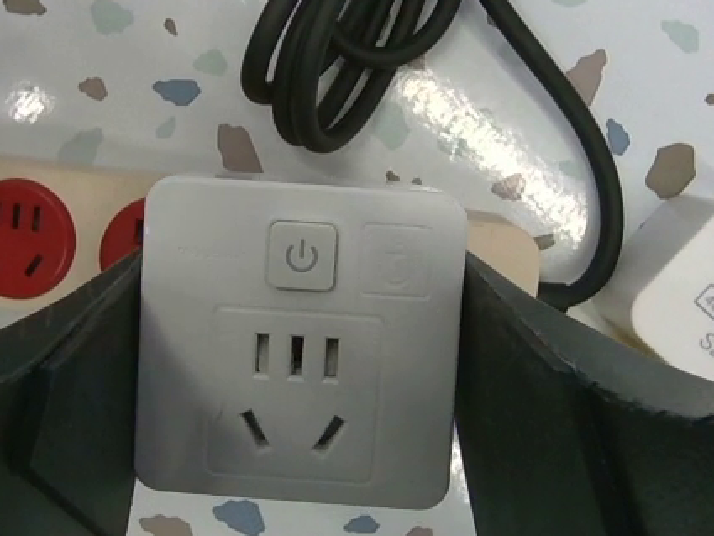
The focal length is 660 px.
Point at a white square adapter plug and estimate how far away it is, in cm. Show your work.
Location: (301, 328)
Edges: (141, 334), (456, 350)
Apparent size = √((456 - 141)² + (350 - 334)²) = 315 px
Real size ≈ 5.7 cm
Distance from the camera = focal length × real size / apparent size = 660 × 5.7 / 315 = 11.9 cm
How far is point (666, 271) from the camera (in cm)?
18.5
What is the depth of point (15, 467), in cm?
7.4
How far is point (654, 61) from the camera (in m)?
0.21
